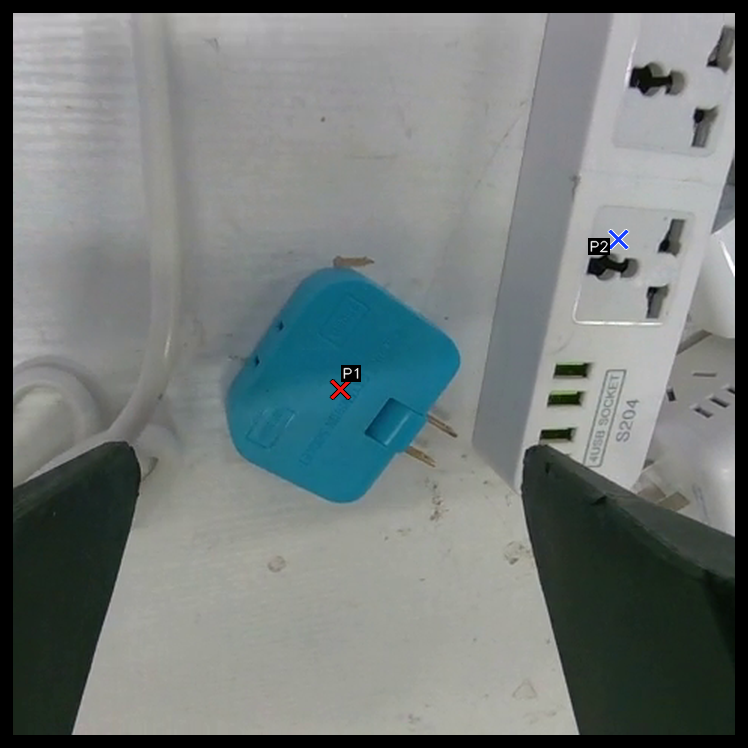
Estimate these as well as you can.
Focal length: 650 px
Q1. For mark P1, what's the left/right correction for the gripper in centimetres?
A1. Right by 0.2 centimetres.

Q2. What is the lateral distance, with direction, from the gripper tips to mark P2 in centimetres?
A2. Right by 8.0 centimetres.

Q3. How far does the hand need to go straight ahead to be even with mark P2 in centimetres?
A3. Roughly 6.7 centimetres.

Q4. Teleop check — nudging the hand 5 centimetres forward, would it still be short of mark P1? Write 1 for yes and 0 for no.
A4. 0

